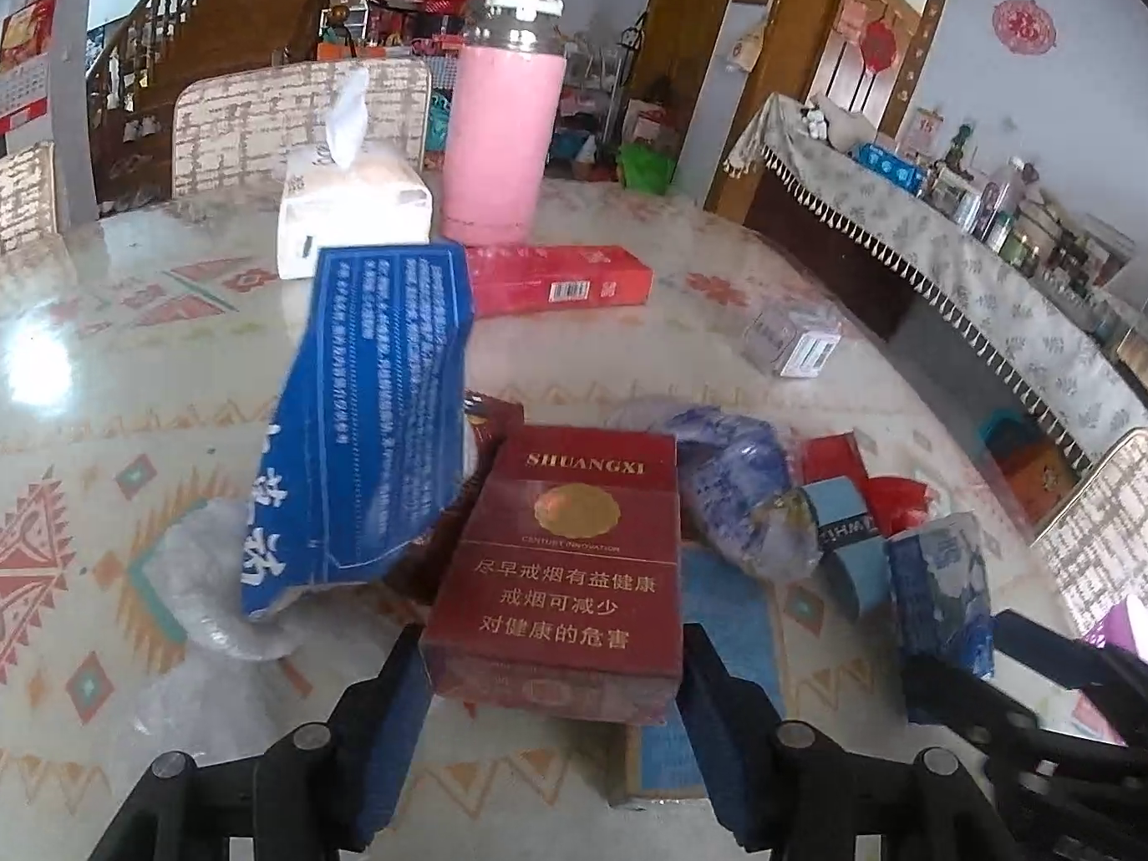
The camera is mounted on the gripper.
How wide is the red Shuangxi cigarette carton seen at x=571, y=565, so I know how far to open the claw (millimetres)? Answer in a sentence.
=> The red Shuangxi cigarette carton seen at x=571, y=565 is roughly 55 mm across.
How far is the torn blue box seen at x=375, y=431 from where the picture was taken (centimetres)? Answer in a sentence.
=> The camera is separated from the torn blue box seen at x=375, y=431 by 11.8 cm.
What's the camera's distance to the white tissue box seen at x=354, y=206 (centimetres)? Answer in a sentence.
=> The camera is separated from the white tissue box seen at x=354, y=206 by 24.1 cm.
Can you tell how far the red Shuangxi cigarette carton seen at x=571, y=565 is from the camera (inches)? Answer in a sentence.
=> The range from the camera to the red Shuangxi cigarette carton seen at x=571, y=565 is 4.8 in.
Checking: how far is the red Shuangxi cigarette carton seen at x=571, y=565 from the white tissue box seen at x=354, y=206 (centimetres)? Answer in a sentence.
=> The 3D distance between the red Shuangxi cigarette carton seen at x=571, y=565 and the white tissue box seen at x=354, y=206 comes to 24.8 cm.
